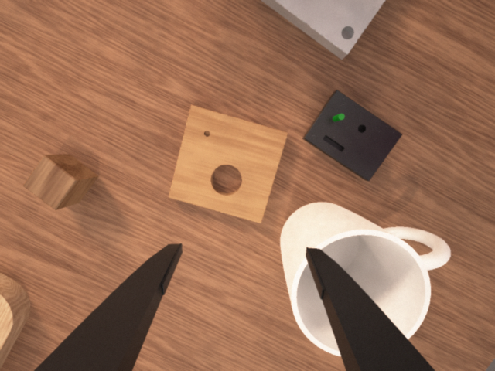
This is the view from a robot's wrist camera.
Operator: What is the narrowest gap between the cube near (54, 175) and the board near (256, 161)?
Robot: 2.8 inches
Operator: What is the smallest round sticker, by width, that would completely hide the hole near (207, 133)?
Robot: 0.2 inches
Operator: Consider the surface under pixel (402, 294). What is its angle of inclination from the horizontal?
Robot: 89 deg
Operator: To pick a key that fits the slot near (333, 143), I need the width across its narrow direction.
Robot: 0.2 inches
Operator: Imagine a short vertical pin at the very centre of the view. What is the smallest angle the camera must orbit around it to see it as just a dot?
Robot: 8 deg
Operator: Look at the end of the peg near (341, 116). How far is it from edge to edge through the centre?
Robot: 0.2 inches
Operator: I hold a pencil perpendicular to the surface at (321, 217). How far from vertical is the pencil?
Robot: 88 deg
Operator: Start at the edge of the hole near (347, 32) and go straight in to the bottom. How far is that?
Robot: 0.3 inches
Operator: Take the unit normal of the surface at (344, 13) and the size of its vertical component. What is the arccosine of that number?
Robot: 0 deg
